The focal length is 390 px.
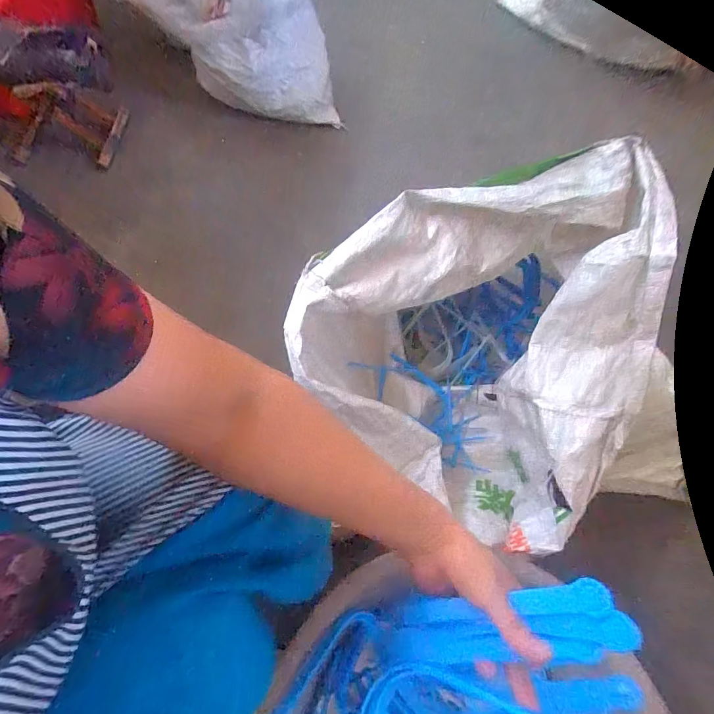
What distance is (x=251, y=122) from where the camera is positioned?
1.422 m

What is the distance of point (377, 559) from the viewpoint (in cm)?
59.5

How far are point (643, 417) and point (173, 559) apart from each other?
0.777 metres

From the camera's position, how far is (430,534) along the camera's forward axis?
33.4cm

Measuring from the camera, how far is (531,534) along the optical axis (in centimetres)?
63.5

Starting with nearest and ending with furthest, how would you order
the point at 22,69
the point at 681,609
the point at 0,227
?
the point at 0,227 → the point at 681,609 → the point at 22,69

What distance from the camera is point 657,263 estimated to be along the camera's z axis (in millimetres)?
499

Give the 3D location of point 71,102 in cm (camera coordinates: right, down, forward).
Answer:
(-85.1, -75.9, 115.7)

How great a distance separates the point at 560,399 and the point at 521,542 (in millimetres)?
240

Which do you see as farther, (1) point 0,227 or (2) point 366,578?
(2) point 366,578

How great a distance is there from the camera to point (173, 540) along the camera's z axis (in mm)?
305

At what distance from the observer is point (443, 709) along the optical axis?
60.6 cm

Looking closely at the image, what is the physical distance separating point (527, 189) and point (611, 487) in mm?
620

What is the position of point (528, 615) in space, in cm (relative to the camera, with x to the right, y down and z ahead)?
(14.1, 21.3, 31.9)

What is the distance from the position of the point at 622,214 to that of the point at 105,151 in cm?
148.0

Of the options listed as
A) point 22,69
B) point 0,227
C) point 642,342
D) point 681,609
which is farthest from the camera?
point 22,69

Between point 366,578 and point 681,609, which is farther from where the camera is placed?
point 681,609

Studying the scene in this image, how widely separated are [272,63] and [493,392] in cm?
132.0

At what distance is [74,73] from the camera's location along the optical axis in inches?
46.24

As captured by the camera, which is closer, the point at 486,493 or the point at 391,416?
the point at 391,416

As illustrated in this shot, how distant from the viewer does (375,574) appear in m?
0.589

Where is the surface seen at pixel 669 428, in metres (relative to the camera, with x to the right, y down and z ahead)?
(0.581, 0.133, 0.722)

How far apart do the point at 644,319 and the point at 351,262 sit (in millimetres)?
420
